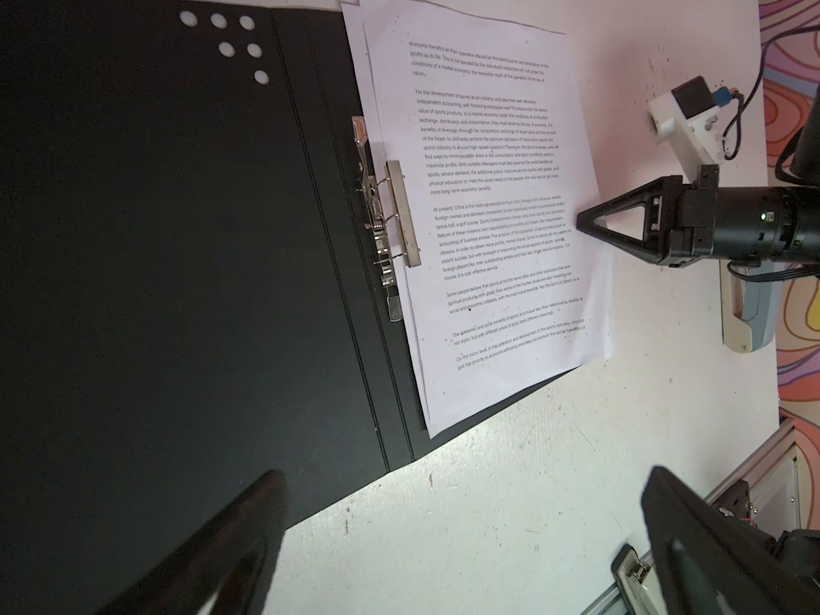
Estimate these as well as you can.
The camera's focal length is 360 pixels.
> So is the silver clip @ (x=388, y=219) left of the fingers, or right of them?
left
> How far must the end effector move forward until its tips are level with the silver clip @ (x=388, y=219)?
0.196 metres
